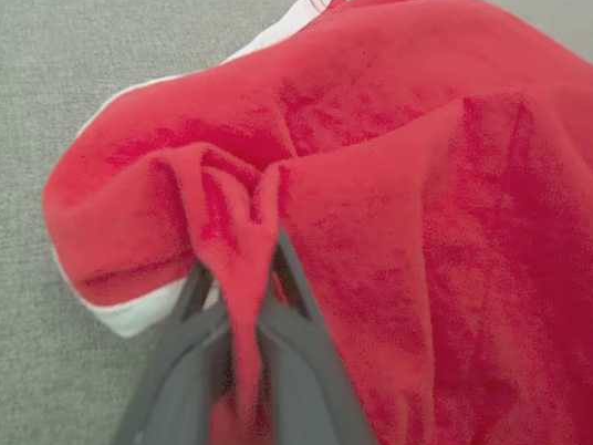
Input: How far is the spot at (229, 8) away from the red garment near (523, 245)? Report lengths in millimetres. Just the number.
Output: 193
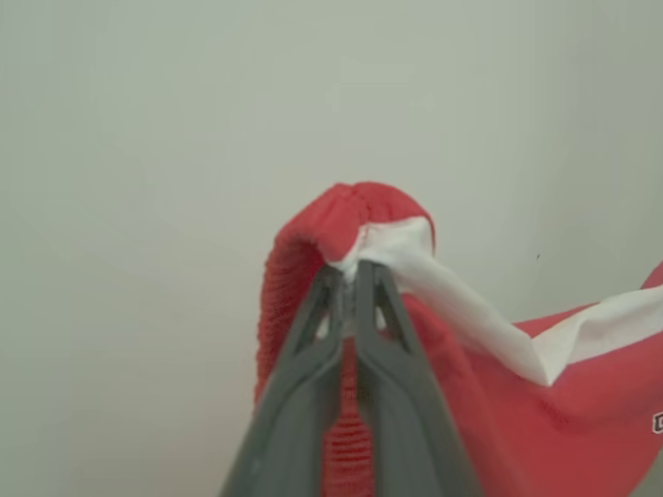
Input: How far is the spot at (419, 20) away from the spot at (73, 431)? Report lengths in millimetres. Just the number.
Output: 390
